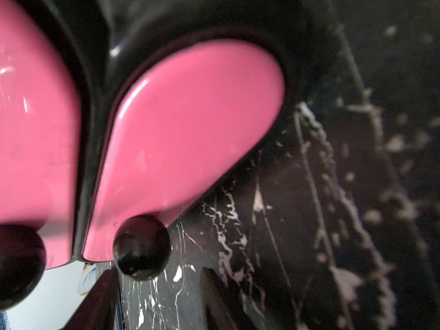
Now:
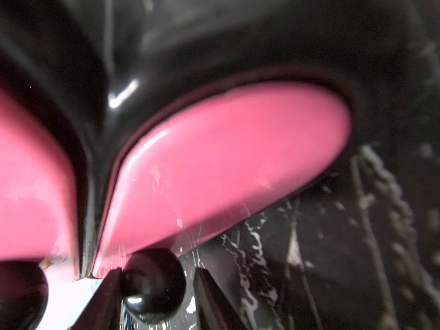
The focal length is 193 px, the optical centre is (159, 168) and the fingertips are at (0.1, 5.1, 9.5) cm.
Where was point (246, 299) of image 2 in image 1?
[223, 251]
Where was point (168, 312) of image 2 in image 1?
[155, 268]
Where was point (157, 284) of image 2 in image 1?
[145, 244]
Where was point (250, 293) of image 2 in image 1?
[226, 246]
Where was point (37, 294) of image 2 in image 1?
[35, 257]
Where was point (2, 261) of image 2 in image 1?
[3, 223]
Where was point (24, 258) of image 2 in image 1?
[24, 221]
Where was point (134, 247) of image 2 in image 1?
[124, 215]
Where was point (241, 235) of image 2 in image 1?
[218, 198]
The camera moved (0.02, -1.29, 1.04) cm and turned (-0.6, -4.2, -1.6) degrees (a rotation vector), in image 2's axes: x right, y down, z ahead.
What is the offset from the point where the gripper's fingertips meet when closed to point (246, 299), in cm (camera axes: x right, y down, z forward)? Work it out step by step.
Match in image 1: (223, 251)
Lens distortion: small
With the camera's turn undone = (223, 251) rotated by (0.6, 4.2, 1.6) degrees = (236, 253)
Parallax in y = 253 - 299 = -46 px
Pixels from centre = 253 - 168 = 85 px
Depth = (focal length · move down - pixels from centre · move ahead) / parallax = (193 · (-1.29) - 85 · 1.04) / (-46) = (-248.97 - 88.4) / (-46) = -337.37 / (-46) = 7.3 cm
Right of the camera ≈ 3.3 cm
Down from the camera ≈ 4.6 cm
From the fingertips = (right, down, depth) - fingertips = (3.3, 4.6, 7.3) - (0.1, 5.1, 9.5) = (3.2, -0.5, -2.2) cm
Between the fingers? maybe
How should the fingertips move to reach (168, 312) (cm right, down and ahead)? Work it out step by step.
Match in image 1: (155, 268)
Lens distortion: small
With the camera's turn undone = (155, 268) rotated by (0.6, 4.2, 1.6) degrees = (166, 266)
Parallax in y = 266 - 312 = -46 px
Pixels from centre = 266 - 168 = 98 px
Depth = (focal length · move down - pixels from centre · move ahead) / parallax = (193 · (-1.29) - 98 · 1.04) / (-46) = (-248.97 - 101.92) / (-46) = -350.89 / (-46) = 7.6 cm
Right of the camera ≈ 0.4 cm
Down from the camera ≈ 5.3 cm
From the fingertips = (right, down, depth) - fingertips = (0.4, 5.3, 7.6) - (0.1, 5.1, 9.5) = (0.3, 0.2, -1.9) cm
Between the fingers? yes
